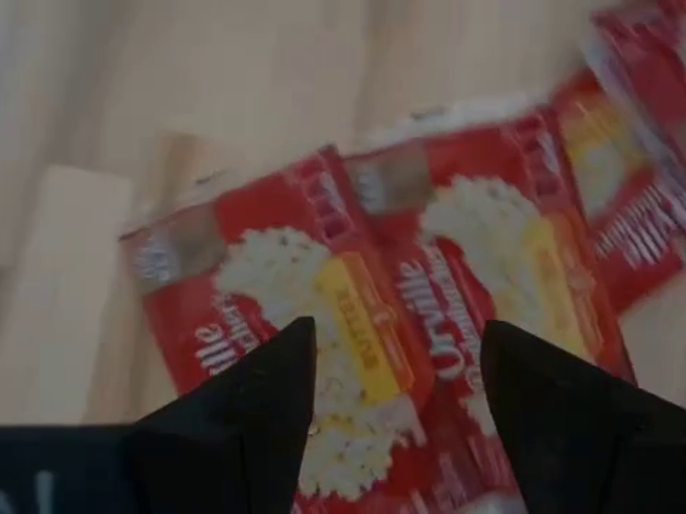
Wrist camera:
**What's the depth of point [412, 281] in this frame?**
About 20 centimeters

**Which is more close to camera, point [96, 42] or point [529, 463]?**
Point [529, 463]

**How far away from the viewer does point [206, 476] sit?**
About 5 centimeters

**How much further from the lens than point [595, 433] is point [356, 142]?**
About 16 centimeters

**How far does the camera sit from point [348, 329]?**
About 19 centimeters

